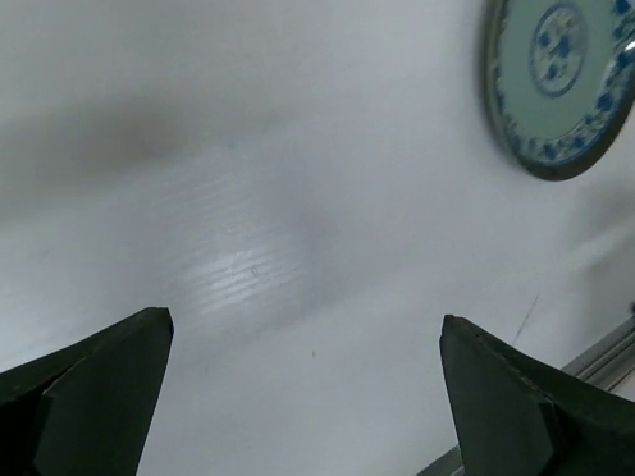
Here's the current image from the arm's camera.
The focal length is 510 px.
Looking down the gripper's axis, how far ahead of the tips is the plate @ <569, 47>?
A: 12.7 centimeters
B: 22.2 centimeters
B
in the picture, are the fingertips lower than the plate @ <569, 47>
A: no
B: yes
B
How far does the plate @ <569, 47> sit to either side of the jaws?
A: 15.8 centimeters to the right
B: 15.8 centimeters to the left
A
